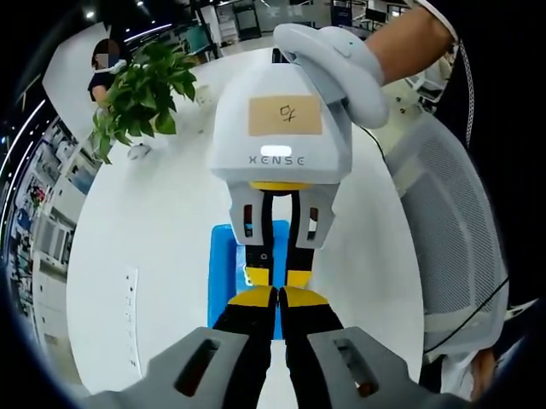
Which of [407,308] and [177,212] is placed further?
[177,212]

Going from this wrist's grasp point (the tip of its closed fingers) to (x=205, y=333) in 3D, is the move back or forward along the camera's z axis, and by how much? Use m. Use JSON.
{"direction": "back", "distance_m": 0.063}

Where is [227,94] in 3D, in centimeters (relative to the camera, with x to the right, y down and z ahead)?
(-2.0, -4.5, 6.1)

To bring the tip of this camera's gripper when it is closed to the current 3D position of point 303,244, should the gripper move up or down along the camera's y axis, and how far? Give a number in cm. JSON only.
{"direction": "up", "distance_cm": 2.7}

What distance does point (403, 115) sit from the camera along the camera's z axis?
1501 mm

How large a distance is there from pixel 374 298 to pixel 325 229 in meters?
0.20

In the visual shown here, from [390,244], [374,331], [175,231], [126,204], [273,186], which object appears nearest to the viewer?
[273,186]

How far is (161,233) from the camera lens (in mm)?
340

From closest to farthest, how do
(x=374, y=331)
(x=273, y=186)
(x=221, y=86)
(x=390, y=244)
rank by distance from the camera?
(x=273, y=186) < (x=374, y=331) < (x=390, y=244) < (x=221, y=86)

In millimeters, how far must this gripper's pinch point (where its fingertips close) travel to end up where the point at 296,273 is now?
34

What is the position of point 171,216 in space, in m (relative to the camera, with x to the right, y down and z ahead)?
(-0.237, 0.025, 0.359)

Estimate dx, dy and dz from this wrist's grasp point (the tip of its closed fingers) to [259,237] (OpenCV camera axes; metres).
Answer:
(-0.017, -0.033, 0.027)

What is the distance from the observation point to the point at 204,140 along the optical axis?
0.47 metres

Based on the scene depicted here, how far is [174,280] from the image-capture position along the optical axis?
0.934ft

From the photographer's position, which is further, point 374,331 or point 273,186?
point 374,331

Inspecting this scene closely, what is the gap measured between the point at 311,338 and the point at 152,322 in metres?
0.38

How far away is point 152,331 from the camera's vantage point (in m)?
0.23

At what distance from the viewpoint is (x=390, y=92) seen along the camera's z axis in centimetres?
174.6

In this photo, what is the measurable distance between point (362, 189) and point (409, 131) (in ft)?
0.56

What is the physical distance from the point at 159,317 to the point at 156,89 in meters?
0.52

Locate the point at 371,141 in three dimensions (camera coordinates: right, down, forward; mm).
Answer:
(236, -160, 385)

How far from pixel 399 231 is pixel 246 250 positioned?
0.28 meters

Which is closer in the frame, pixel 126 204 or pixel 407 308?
pixel 407 308

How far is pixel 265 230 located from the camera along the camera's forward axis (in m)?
0.15

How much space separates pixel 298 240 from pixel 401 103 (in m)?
2.50

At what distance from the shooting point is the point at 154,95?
30.7 cm

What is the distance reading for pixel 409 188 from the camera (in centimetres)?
36.1
